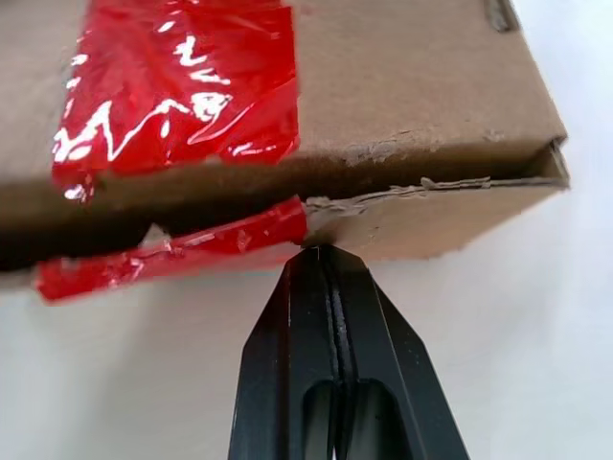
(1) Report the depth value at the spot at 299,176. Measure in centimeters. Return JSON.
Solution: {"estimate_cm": 7.2}
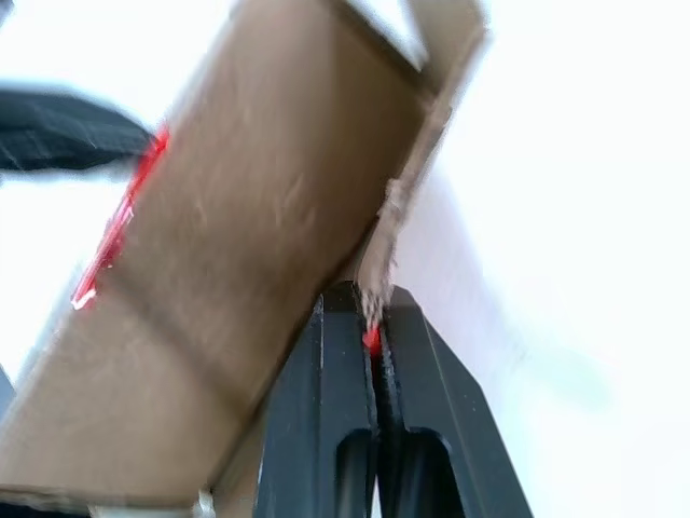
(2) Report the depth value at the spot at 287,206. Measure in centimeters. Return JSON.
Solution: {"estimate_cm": 13.2}
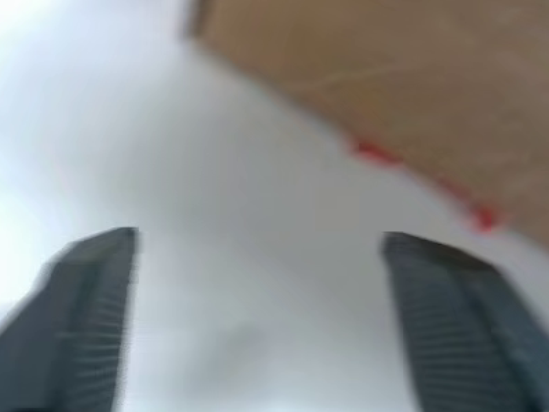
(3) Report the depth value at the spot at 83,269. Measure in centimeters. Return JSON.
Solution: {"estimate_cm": 7.8}
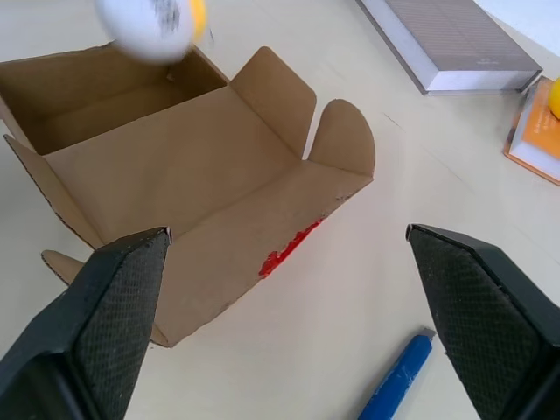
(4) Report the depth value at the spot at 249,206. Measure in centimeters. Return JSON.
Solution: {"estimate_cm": 23.3}
